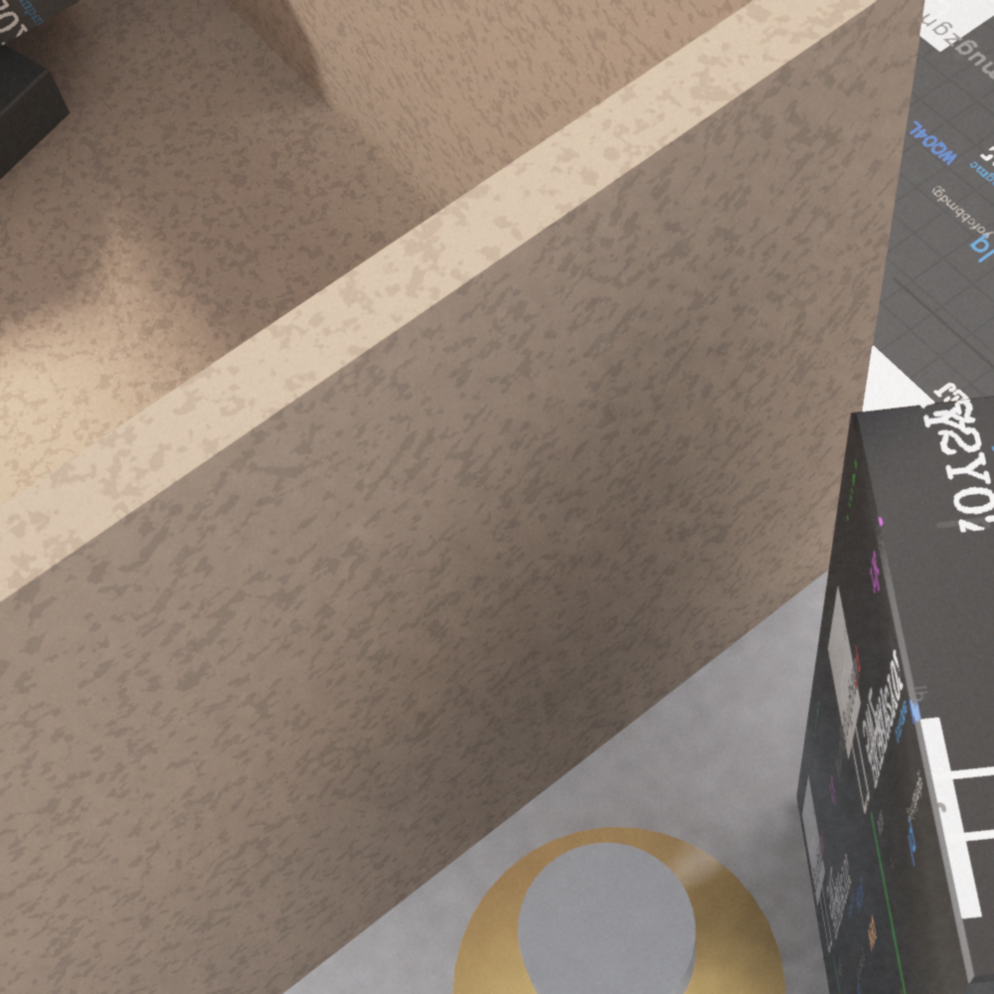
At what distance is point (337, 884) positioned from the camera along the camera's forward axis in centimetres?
40.3

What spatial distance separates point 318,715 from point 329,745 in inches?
0.60

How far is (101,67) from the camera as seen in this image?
58.9cm

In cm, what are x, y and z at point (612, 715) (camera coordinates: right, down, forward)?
(3.0, 5.6, 44.4)

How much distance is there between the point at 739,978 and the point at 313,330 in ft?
0.47

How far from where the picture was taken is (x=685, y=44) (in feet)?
1.11

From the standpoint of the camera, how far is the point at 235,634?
11.47 inches

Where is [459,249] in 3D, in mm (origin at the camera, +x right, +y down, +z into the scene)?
(-6, -38, 264)

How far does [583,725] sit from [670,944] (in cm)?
14.8

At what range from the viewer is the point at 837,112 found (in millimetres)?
297

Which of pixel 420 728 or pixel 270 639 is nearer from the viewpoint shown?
pixel 270 639

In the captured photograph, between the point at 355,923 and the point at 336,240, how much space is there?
0.22 meters

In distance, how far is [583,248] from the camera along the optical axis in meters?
0.28

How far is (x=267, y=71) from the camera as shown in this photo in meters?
0.58

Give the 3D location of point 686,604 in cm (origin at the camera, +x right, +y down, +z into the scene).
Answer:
(4.6, 2.6, 42.1)

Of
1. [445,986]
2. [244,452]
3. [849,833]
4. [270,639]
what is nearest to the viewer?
[244,452]

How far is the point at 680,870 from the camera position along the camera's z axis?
324 millimetres

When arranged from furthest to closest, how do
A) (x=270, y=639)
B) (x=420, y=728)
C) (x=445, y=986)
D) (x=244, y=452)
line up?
(x=445, y=986) → (x=420, y=728) → (x=270, y=639) → (x=244, y=452)

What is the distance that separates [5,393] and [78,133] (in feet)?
0.34

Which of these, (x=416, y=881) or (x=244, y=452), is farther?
(x=416, y=881)

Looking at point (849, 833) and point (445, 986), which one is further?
point (445, 986)

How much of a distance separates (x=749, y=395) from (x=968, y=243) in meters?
1.01

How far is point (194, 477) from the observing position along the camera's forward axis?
25.2 centimetres
